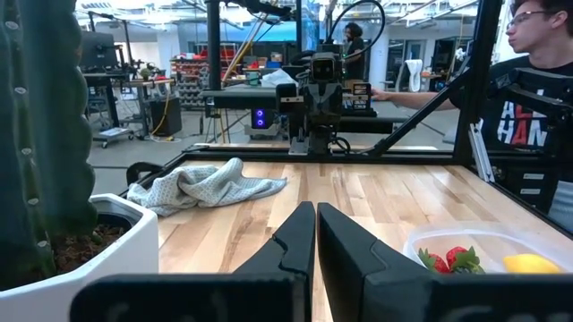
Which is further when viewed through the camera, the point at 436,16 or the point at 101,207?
the point at 436,16

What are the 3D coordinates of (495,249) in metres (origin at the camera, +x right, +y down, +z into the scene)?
(0.292, 0.122, 0.406)

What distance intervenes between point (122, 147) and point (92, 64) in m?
1.073

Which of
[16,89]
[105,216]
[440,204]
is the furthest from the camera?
[440,204]

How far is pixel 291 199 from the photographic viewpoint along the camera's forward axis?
22.28 inches

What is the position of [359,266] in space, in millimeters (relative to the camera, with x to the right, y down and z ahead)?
(15, 22, 61)

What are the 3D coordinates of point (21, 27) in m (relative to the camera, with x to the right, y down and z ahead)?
(-0.138, -0.071, 0.149)

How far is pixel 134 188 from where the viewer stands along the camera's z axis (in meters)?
0.555

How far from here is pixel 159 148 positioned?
3578mm

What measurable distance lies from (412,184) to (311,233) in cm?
61.5

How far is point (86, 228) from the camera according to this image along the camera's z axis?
8.00 inches

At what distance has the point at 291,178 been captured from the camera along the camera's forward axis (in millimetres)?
664

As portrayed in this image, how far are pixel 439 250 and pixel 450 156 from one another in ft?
1.440

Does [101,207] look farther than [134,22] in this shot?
No

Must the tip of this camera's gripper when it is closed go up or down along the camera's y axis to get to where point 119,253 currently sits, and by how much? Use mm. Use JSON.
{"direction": "down", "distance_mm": 37}

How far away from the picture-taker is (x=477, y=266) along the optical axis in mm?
332

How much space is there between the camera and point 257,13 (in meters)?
1.301

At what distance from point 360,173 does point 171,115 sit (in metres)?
4.125

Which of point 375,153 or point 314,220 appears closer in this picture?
point 314,220

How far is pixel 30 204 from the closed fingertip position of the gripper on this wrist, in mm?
166

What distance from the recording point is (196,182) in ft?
1.719

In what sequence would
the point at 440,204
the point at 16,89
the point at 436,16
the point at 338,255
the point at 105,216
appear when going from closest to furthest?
1. the point at 338,255
2. the point at 16,89
3. the point at 105,216
4. the point at 440,204
5. the point at 436,16

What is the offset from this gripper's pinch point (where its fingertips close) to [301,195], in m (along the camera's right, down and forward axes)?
(0.014, 0.045, 0.474)

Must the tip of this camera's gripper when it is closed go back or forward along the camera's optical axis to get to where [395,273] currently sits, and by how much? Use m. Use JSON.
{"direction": "back", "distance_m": 0.052}

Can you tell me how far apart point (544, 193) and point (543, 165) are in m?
0.078

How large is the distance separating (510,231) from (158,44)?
5.030 metres

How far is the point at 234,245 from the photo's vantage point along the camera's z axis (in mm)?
424
